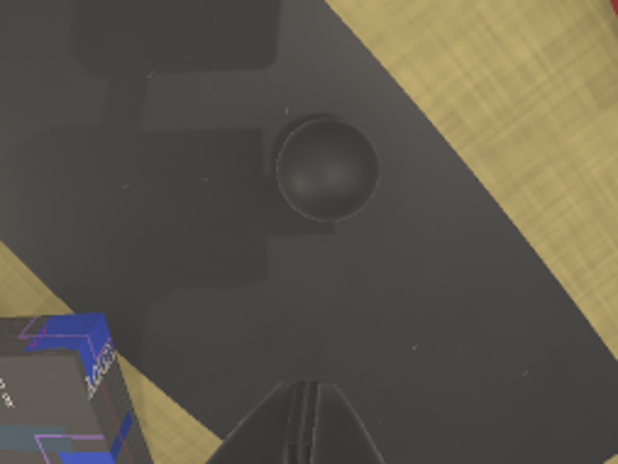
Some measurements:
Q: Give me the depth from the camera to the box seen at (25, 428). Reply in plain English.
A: Its depth is about 28.8 centimetres.
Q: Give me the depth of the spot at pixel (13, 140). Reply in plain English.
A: Its depth is about 27.4 centimetres.
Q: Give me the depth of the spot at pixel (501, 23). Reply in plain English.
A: Its depth is about 24.1 centimetres.
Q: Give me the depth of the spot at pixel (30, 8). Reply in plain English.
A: Its depth is about 25.0 centimetres.
